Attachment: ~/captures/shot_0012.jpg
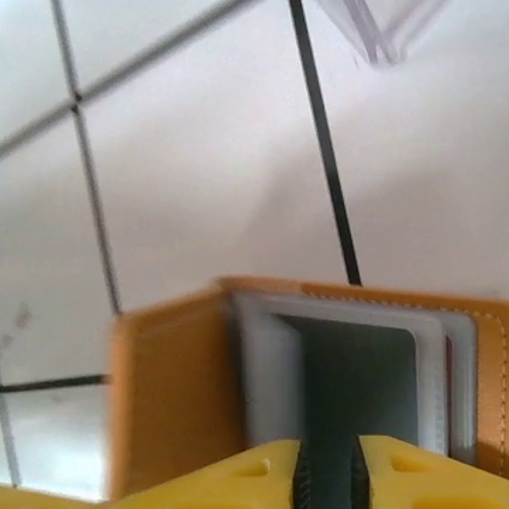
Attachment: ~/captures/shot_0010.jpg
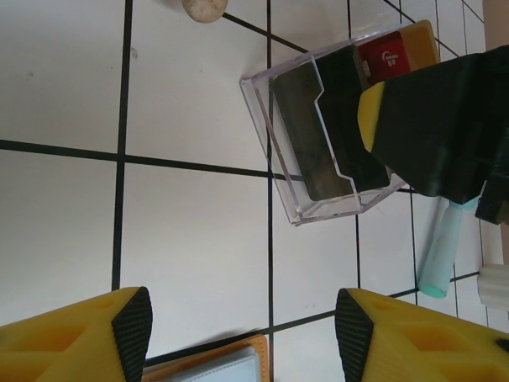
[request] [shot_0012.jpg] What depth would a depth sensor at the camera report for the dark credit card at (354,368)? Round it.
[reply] 0.14 m or so.
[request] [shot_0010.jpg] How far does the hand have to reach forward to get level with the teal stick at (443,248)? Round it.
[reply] Approx. 0.21 m.
